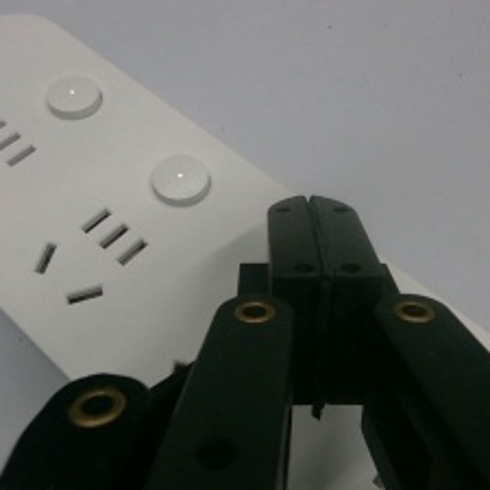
- Looking at the picture, what's the actual width of the round switch located at <179, 173> (m)?
= 0.014
- So how far is the power strip located at <92, 207> from the round switch located at <179, 173> (m)?
= 0.023
